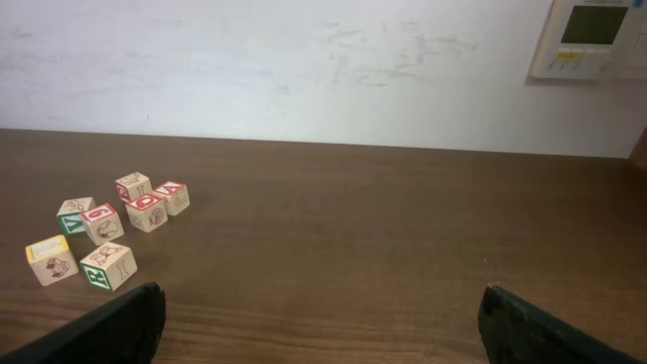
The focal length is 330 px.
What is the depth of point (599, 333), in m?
0.287
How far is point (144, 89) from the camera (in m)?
0.605
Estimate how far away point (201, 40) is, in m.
0.562
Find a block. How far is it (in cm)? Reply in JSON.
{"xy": [51, 258], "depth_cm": 30.7}
